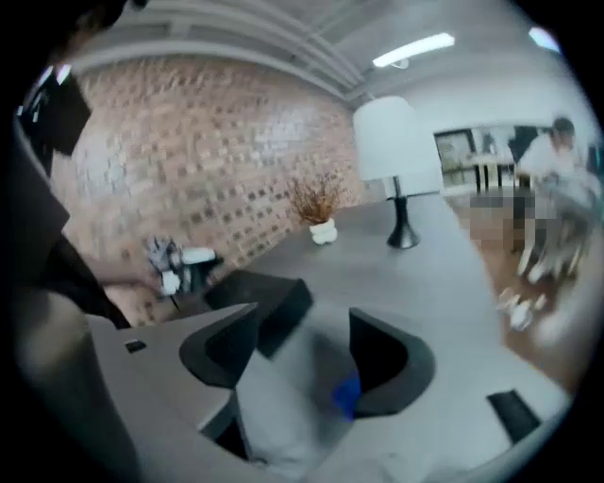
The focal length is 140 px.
Please tell me the depth of the tray seen at (x=269, y=298) as seen from the camera. [cm] The tray seen at (x=269, y=298) is at a depth of 24.5 cm.
Is it the case that pixel (x=202, y=212) lies farther from the camera than pixel (x=419, y=141)? Yes or no? yes
Tell me how far into the scene pixel (x=280, y=164) sits, measured from the camera. [cm] Along the camera's viewing axis, pixel (x=280, y=164) is 93.7 cm out.
